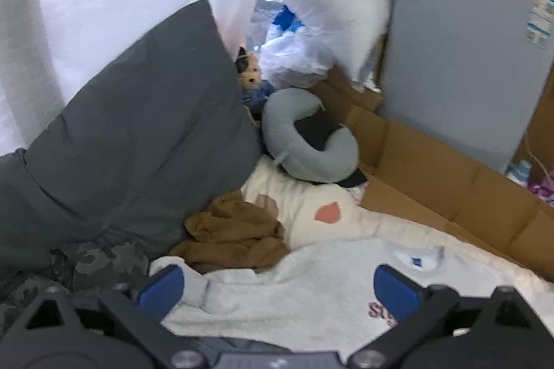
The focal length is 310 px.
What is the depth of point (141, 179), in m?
0.528
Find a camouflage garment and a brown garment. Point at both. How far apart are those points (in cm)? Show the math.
Camouflage garment: at (80, 269), depth ≈ 39.9 cm
Brown garment: at (235, 233), depth ≈ 64.6 cm
Gap in the image plane ≈ 21.9 cm
Depth gap = 64.6 - 39.9 = 24.7 cm
Straight-line distance = sqrt(gap in the image plane^2 + depth gap^2) = sqrt(21.9^2 + 24.7^2) = 33.0 cm
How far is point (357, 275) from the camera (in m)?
0.671
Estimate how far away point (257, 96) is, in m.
0.805
